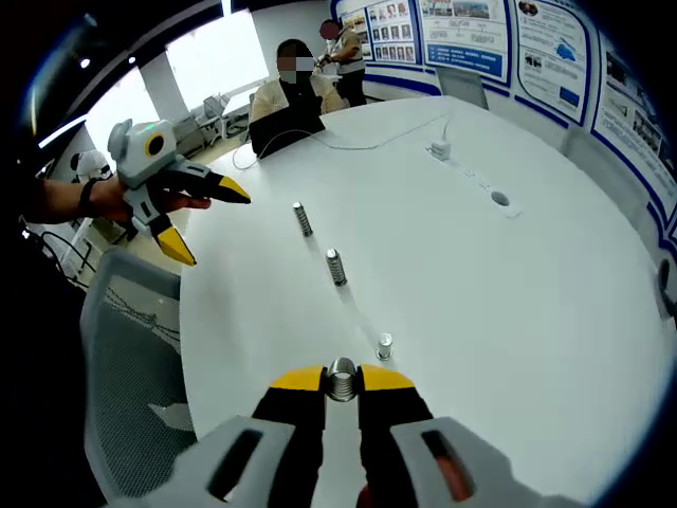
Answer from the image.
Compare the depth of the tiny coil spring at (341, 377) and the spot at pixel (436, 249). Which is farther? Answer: the spot at pixel (436, 249)
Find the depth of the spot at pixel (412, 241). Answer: Its depth is about 29.9 centimetres.
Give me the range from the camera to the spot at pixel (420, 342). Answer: The spot at pixel (420, 342) sits about 21.9 centimetres away.
